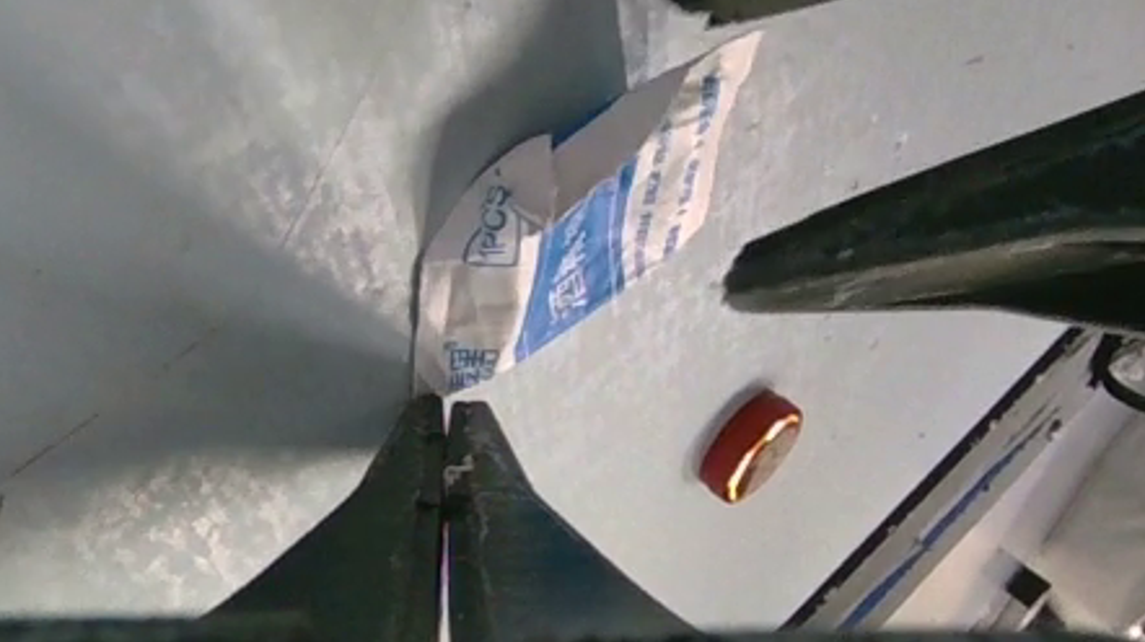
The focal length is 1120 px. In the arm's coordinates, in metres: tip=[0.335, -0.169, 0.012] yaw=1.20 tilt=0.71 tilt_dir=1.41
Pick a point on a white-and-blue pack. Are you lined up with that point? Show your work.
White-and-blue pack: at (584, 208)
Where the gripper would land, going straight down: (433, 411)
Gap right in the picture ≈ 0.016 m
Gap up in the picture ≈ 0.033 m
Picture right, in the arm's axes = (cos(yaw), sin(yaw)) = (cos(1.20), sin(1.20)) = (0.362, 0.932)
Picture up, in the arm's axes = (-sin(yaw), cos(yaw)) = (-0.932, 0.362)
Move = gap right × picture right + gap up × picture up = 0.016 × (0.362, 0.932) + 0.033 × (-0.932, 0.362) = (-0.025, 0.027) m
New position = tip + move = (0.335, -0.169) + (-0.025, 0.027) = (0.310, -0.142) m
Distance to move = √((-0.025)² + 0.027²) = 0.037 m
Lined up (within 0.02 m)? 0.037 ≥ 0.02, so no
